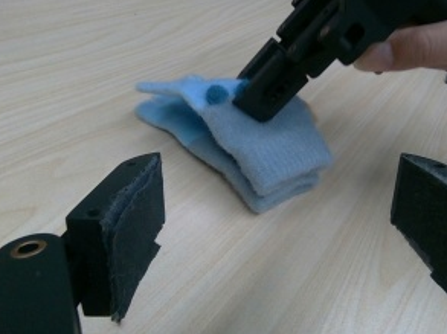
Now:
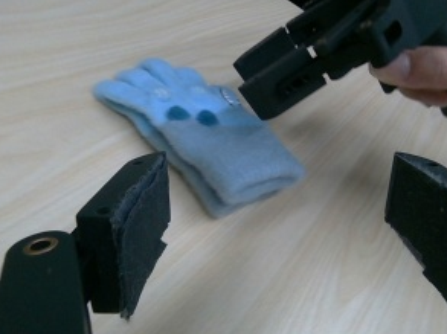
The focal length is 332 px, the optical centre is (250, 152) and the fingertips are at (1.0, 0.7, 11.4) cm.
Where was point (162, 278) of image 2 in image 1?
[203, 280]
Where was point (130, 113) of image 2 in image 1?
[170, 124]
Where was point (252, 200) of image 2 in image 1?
[289, 195]
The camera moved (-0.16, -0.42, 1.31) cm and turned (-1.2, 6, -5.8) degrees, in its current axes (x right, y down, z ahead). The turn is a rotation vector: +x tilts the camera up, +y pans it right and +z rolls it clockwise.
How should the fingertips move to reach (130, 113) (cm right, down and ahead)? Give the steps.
Same point in image 1: (170, 124)
Lens distortion: small
With the camera's turn undone = (170, 124) rotated by (1.2, -6, 5.8) degrees = (136, 106)
Parallax in y = 106 - 113 = -7 px, too small to triangulate
Depth ~ 20.4 cm
Right of the camera = (x - centre x) * depth / focal length = (130 - 250) * 20.4 / 332 = -7.4 cm
Down from the camera = (y - centre y) * depth / focal length = (113 - 152) * 20.4 / 332 = -2.4 cm
From the fingertips = (right, down, depth) - fingertips = (-7.4, -2.4, 20.4) - (1.0, 0.7, 11.4) = (-8.4, -3.1, 9.0) cm
Would the fingertips close on that exact spot? no
